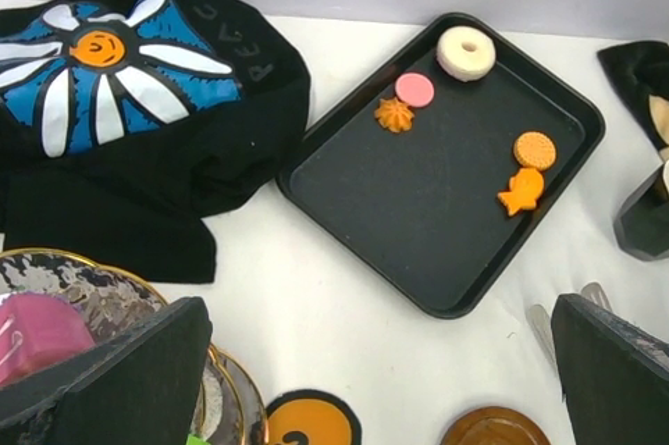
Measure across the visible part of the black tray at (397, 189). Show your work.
Actual span ~ 24.0 cm
Edge pixels: (358, 88), (533, 227)
Apparent span = sqrt((533 - 358)**2 + (227 - 88)**2) = 223 px
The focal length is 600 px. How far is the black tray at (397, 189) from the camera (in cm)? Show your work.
Distance = focal length * actual span / apparent span = 600 * 24.0 / 223 = 64.6 cm
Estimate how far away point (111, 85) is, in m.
0.516
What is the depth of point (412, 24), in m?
0.730
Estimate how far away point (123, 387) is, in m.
0.099
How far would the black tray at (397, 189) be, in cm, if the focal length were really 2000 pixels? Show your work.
Distance = focal length * actual span / apparent span = 2000 * 24.0 / 223 = 215.2 cm
